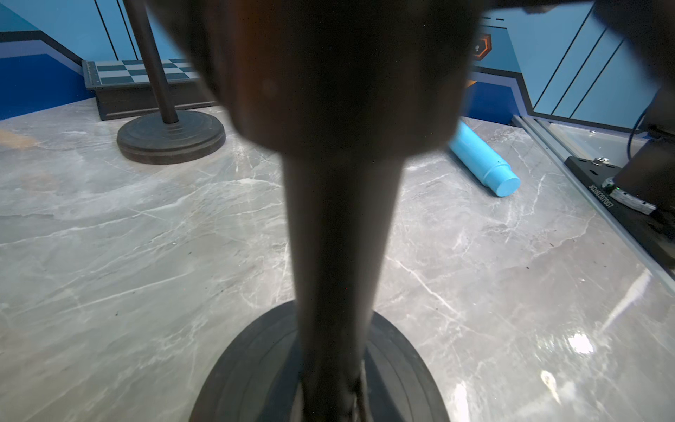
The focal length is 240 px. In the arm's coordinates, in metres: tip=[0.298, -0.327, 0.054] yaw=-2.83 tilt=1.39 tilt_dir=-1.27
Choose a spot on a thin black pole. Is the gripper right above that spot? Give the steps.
Thin black pole: pixel (137, 13)
Going straight down, the gripper lands at: (322, 384)
Gap right in the picture ≈ -0.191 m
Gap up in the picture ≈ 0.234 m
Picture right, in the arm's axes = (cos(yaw), sin(yaw)) = (cos(-2.83), sin(-2.83)) = (-0.952, -0.307)
Picture up, in the arm's axes = (-sin(yaw), cos(yaw)) = (0.307, -0.952)
Move = gap right * picture right + gap up * picture up = -0.191 * (-0.952, -0.307) + 0.234 * (0.307, -0.952) = (0.254, -0.164) m
Goal = tip + move = (0.298, -0.327) + (0.254, -0.164) = (0.552, -0.491) m
Distance to move = sqrt(0.254^2 + (-0.164)^2) = 0.302 m
Lined up (within 0.02 m)? 0.302 >= 0.02, so no
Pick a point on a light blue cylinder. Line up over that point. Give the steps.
Light blue cylinder: pixel (479, 157)
Going straight down, the gripper lands at: (322, 384)
Gap right in the picture ≈ 0.181 m
Gap up in the picture ≈ 0.217 m
Picture right, in the arm's axes = (cos(yaw), sin(yaw)) = (cos(-2.83), sin(-2.83)) = (-0.952, -0.307)
Picture up, in the arm's axes = (-sin(yaw), cos(yaw)) = (0.307, -0.952)
Move = gap right * picture right + gap up * picture up = 0.181 * (-0.952, -0.307) + 0.217 * (0.307, -0.952) = (-0.106, -0.262) m
Goal = tip + move = (0.298, -0.327) + (-0.106, -0.262) = (0.192, -0.589) m
Distance to move = sqrt((-0.106)^2 + (-0.262)^2) = 0.283 m
Lined up to begin with (within 0.02 m)? 0.283 >= 0.02, so no
